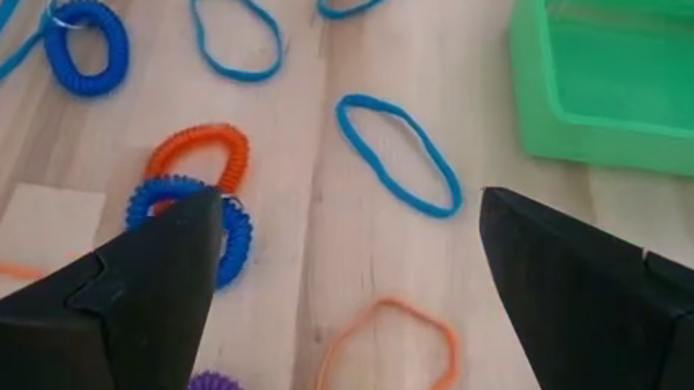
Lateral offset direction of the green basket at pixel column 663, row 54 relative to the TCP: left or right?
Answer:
From what I can see, right.
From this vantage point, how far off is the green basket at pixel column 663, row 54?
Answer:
0.305 m.
